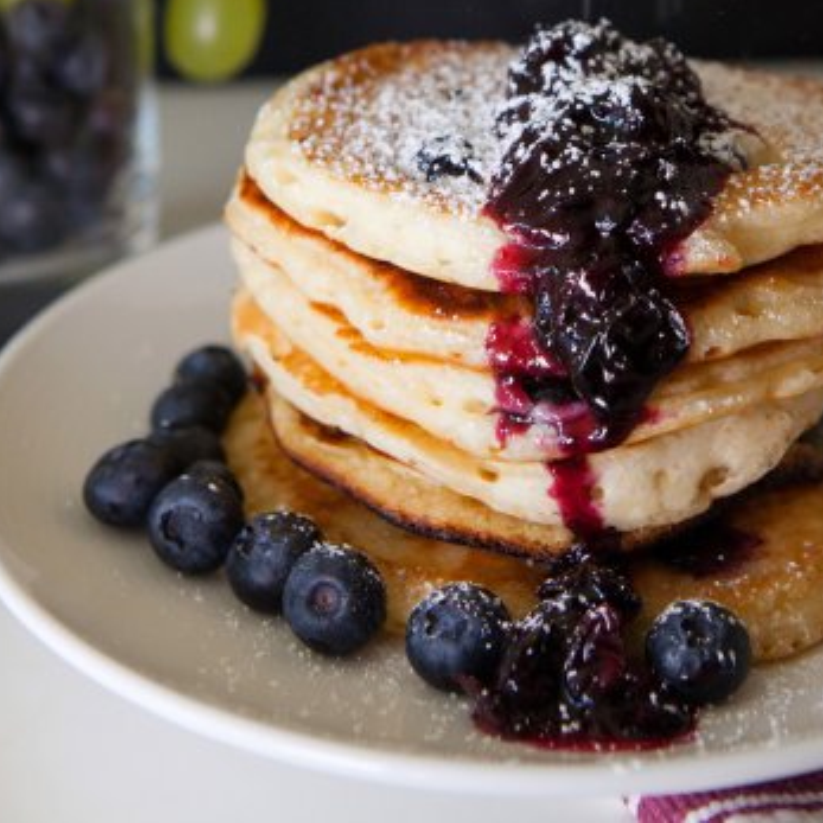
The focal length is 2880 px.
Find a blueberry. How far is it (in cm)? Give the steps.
Location: (456, 636)
Opposite edges: (420, 677), (494, 594)
Size in the image = √((494 − 420)² + (677 − 594)²) = 111 px
True size ≈ 1.5 cm
Depth = focal length × true size ÷ size in the image = 2880 × 1.5 ÷ 111 = 38.9 cm
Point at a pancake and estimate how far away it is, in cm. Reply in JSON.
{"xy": [762, 520], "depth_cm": 42.5}
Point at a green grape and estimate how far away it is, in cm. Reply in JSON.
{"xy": [214, 17], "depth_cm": 55.0}
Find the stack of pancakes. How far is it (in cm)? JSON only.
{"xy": [439, 302], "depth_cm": 40.8}
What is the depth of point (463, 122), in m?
0.441
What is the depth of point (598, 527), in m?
0.409
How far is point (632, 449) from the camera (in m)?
0.405
